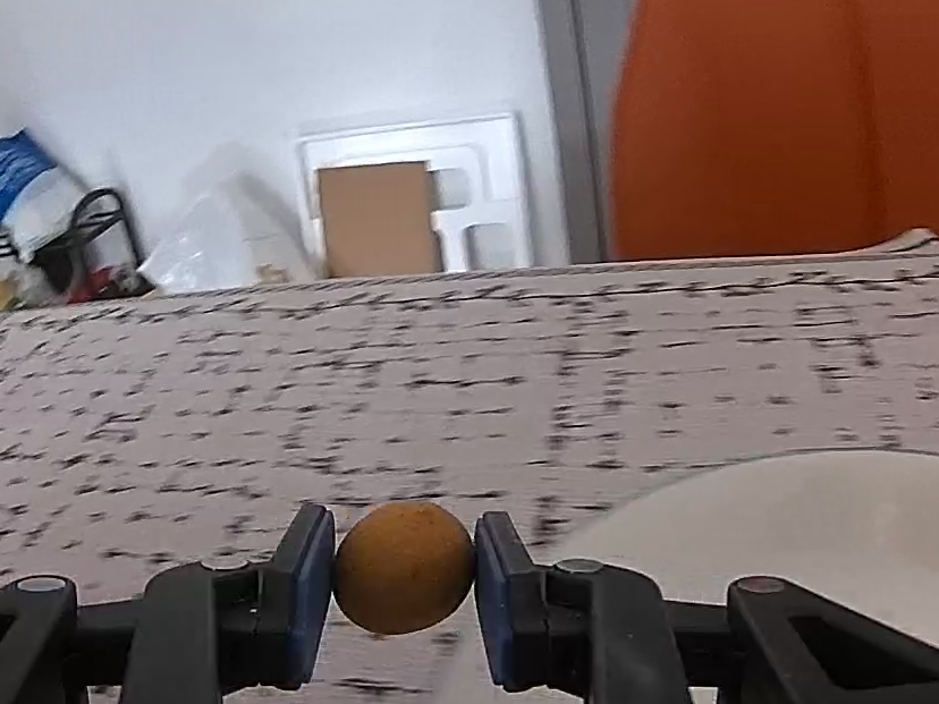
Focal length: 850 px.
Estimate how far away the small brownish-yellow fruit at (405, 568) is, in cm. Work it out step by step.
Actual size ≈ 2.0 cm
Endpoints: (405, 501), (405, 634)
Apparent size = 634 - 501 = 133 px
Depth = focal length · actual size / apparent size = 850 · 2.0 / 133 = 12.8 cm
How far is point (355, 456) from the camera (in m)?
0.334
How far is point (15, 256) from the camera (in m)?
1.926
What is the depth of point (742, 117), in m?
0.604
